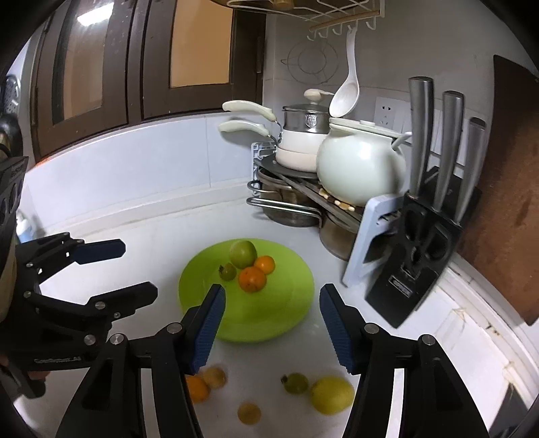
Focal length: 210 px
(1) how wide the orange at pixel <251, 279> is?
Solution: 1.7 inches
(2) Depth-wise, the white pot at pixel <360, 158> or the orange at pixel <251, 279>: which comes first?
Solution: The white pot
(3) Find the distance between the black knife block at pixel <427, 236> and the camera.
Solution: 7.2 inches
